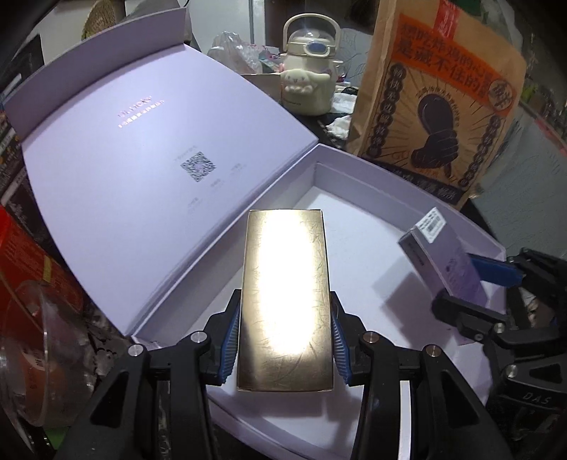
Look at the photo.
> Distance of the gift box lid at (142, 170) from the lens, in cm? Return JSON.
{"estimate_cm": 11.9}
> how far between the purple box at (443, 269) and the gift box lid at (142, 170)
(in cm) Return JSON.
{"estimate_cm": 20.1}
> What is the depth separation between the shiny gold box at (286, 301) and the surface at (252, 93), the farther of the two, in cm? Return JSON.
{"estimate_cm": 7.4}
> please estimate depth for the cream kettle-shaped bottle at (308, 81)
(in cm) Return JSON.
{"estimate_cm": 26.7}
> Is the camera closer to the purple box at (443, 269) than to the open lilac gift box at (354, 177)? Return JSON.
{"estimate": true}
